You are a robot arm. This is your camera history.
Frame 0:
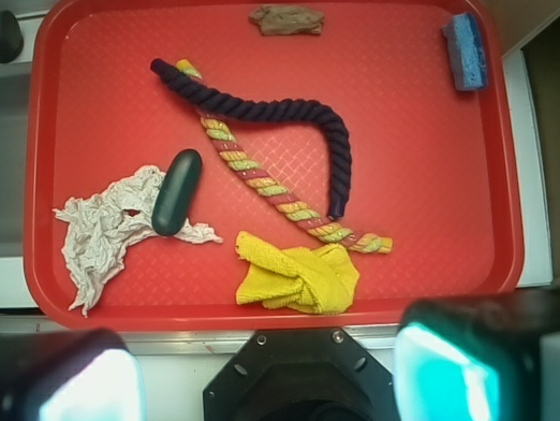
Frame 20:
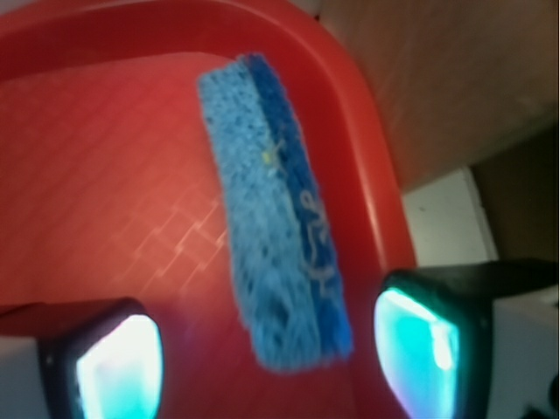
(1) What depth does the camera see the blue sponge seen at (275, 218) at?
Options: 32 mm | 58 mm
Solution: 58 mm
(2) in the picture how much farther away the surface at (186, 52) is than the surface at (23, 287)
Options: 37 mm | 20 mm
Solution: 20 mm
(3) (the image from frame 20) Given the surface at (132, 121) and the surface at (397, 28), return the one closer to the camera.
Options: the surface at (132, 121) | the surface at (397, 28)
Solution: the surface at (397, 28)
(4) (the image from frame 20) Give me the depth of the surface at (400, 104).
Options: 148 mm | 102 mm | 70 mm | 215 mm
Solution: 70 mm
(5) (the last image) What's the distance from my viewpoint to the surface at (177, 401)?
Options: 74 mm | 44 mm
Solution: 74 mm
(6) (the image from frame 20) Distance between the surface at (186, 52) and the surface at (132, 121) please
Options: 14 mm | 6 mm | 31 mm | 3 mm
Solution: 31 mm
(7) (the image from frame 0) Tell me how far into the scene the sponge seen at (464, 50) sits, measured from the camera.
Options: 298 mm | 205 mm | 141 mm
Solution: 298 mm
